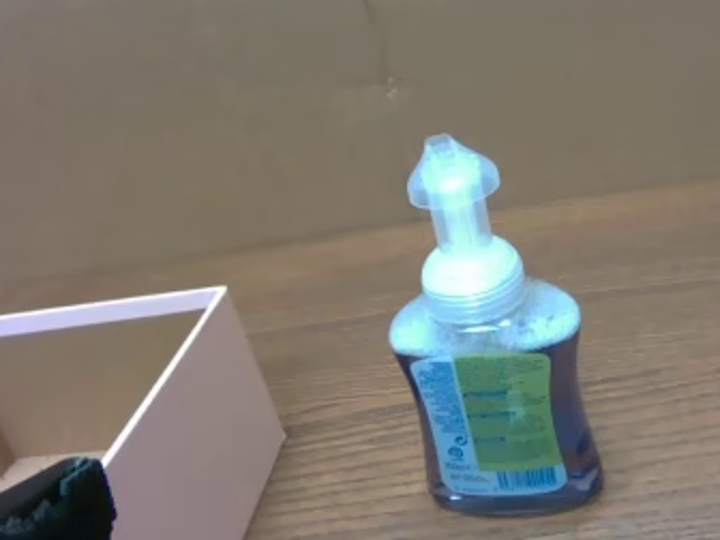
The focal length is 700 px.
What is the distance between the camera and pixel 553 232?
0.553m

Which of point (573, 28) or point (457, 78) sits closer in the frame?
point (573, 28)

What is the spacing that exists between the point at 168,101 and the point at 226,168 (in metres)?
0.075

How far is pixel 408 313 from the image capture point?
12.07 inches

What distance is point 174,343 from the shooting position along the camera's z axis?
1.297 ft

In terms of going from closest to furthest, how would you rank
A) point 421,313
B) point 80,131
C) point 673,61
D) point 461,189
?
point 461,189 → point 421,313 → point 673,61 → point 80,131

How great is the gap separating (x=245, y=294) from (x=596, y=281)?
0.288 meters

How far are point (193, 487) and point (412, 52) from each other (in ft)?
1.264

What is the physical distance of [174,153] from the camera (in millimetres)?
650

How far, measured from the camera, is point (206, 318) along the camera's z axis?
0.344m

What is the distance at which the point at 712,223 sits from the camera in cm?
49.8

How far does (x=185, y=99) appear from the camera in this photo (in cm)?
62.2

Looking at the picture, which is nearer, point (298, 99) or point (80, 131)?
point (298, 99)

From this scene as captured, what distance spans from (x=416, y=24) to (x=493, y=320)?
348 mm

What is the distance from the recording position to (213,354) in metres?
0.346

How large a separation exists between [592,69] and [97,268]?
51.4cm

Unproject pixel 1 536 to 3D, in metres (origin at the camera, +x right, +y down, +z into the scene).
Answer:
(-0.038, 0.028, 0.078)

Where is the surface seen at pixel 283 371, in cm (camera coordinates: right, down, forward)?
(-5.0, 6.8, 47.8)

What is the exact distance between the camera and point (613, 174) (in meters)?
0.578

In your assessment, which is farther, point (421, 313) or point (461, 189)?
point (421, 313)

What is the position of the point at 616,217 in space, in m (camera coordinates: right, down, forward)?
(0.209, -0.043, 0.548)

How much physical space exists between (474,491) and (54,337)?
250 millimetres

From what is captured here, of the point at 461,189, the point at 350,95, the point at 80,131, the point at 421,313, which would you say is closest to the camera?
the point at 461,189
